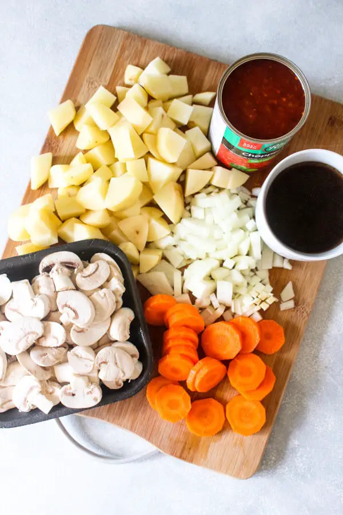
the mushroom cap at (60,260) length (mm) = 34
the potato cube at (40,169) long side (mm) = 36
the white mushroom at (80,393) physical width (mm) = 34
